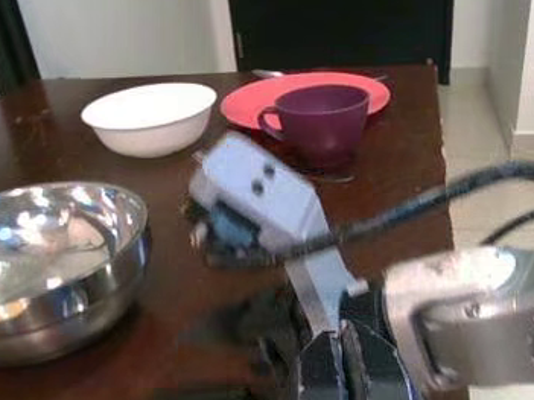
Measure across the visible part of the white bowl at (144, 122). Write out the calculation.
Actual span: about 12.2 cm
Edges: (95, 129), (209, 113)
Span in pixels = sqrt((209 - 95)^2 + (129 - 113)^2) = 115 px
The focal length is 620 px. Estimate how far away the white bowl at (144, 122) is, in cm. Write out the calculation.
Distance from the camera = focal length * actual span / span in pixels = 620 * 12.2 / 115 = 65.8 cm
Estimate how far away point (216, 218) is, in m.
0.247
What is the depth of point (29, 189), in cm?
44.8
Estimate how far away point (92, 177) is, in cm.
63.9
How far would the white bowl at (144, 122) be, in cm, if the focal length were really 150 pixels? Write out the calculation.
Distance from the camera = focal length * actual span / span in pixels = 150 * 12.2 / 115 = 15.9 cm
